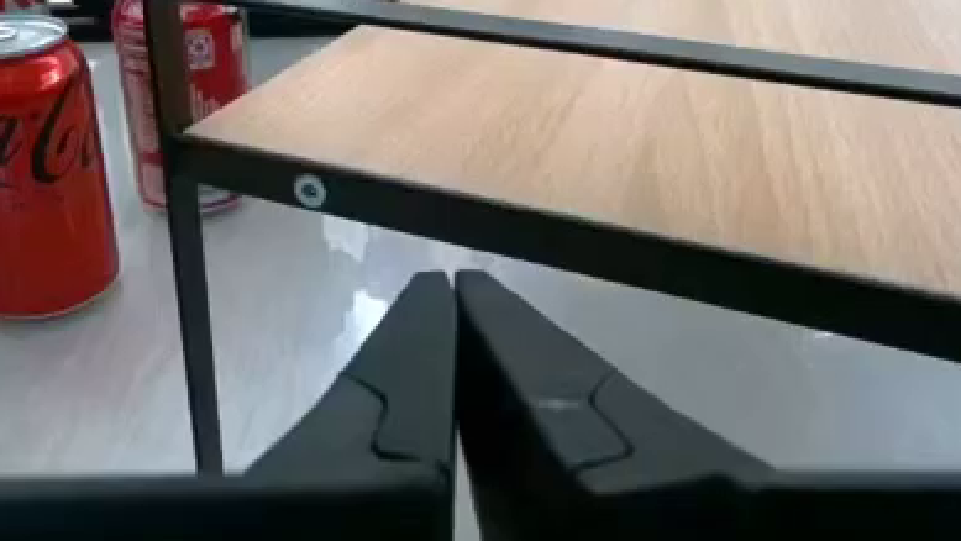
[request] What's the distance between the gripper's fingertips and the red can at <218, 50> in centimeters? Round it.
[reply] 31
